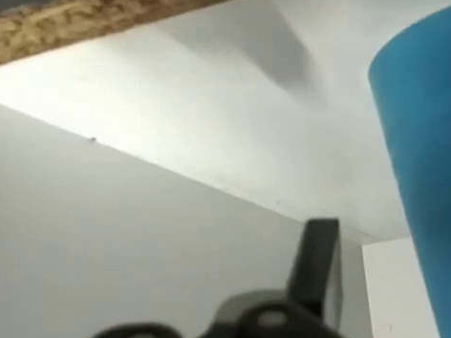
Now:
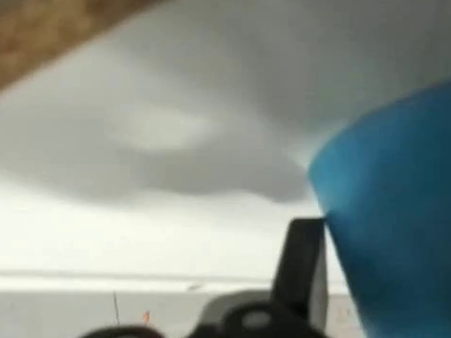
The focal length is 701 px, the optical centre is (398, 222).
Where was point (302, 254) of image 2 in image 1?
on the gripper
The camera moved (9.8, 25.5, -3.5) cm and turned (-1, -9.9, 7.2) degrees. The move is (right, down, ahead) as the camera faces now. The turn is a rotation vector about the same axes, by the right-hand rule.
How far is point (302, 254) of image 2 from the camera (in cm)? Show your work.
Match in image 1: it moves with the camera, so can't triangulate
Depth ≈ 14.0 cm
